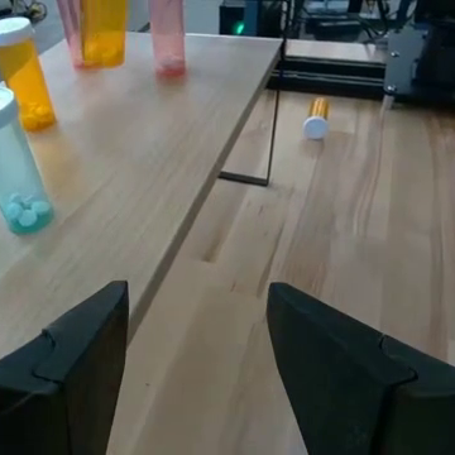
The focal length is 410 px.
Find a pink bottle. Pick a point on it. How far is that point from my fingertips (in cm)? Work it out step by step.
Where the fingertips would meet: at (206, 302), depth ≈ 11.0 cm
Pink bottle: at (172, 63), depth ≈ 29.8 cm
Forward = object depth - fingertip depth = 29.8 - 11.0 = 18.8 cm
Right of the fingertips ≈ -0.7 cm
Down from the fingertips ≈ -14.1 cm
Straight-line distance = sqrt(forward^2 + right^2 + down^2) = sqrt(18.8^2 + (-0.7)^2 + (-14.1)^2) = 23.5 cm
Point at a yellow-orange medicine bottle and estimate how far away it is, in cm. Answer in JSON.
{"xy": [9, 32], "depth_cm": 22.1}
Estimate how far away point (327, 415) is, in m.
0.076
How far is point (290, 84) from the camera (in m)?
0.558
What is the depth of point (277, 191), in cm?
41.7
